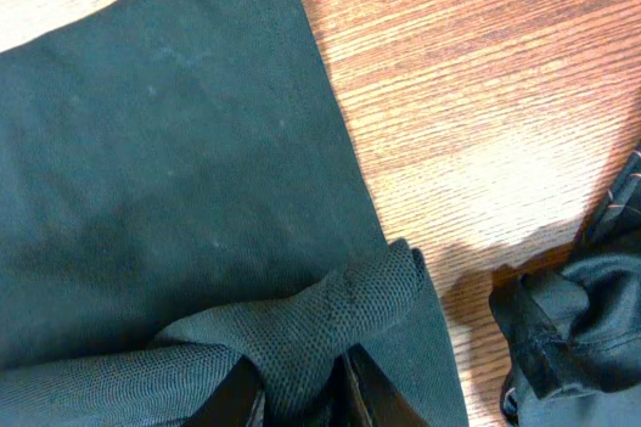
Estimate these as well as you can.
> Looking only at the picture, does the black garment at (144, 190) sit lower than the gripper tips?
No.
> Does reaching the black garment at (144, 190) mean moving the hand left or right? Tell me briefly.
left
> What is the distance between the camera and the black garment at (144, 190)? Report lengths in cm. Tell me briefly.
Close to 18.3 centimetres.
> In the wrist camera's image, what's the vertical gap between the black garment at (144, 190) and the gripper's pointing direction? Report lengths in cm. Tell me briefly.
You need 0.2 centimetres up.
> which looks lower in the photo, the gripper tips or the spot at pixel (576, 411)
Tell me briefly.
In the photo, the spot at pixel (576, 411) appears lower than the gripper tips.
